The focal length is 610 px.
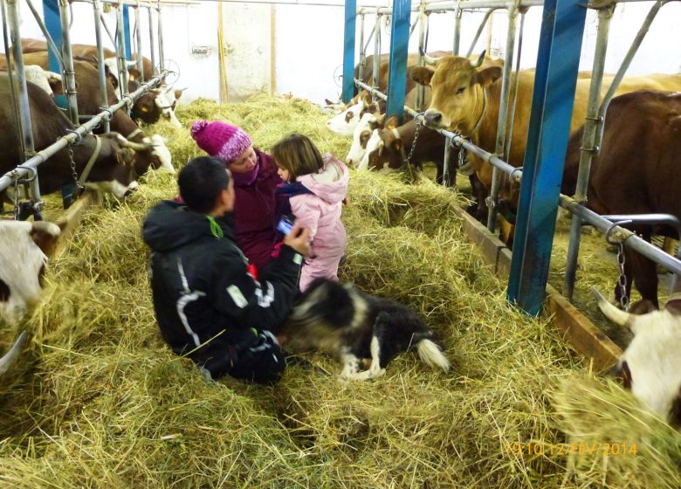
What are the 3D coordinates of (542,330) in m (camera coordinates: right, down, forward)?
(1.09, 0.46, 3.26)

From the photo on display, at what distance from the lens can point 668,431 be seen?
6.72ft

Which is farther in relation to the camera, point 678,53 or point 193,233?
point 678,53

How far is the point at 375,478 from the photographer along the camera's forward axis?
2.31 metres

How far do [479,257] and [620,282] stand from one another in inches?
54.3

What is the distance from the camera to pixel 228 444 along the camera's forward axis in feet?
7.78

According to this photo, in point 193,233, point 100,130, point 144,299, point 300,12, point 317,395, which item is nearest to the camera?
point 193,233

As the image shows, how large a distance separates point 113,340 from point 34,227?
2.38ft

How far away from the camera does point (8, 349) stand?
2.80 m

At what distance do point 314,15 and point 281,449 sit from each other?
14.9 m

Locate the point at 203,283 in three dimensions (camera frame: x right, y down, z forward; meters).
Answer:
(-0.54, 0.15, 2.41)

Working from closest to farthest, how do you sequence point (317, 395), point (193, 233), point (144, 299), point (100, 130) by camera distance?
point (193, 233) → point (317, 395) → point (144, 299) → point (100, 130)

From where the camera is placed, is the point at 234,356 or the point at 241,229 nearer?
the point at 234,356

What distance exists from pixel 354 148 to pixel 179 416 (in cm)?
550

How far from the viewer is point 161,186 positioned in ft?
21.1

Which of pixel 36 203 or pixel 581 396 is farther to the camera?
pixel 36 203

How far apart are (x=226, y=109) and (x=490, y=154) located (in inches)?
320

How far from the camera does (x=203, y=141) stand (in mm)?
3342

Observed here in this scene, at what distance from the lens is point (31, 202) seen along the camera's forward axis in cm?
426

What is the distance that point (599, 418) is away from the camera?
2230 millimetres

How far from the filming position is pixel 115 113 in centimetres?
762

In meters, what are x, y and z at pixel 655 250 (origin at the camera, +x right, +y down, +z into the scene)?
(1.36, 0.02, 2.62)

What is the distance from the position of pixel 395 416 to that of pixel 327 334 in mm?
784
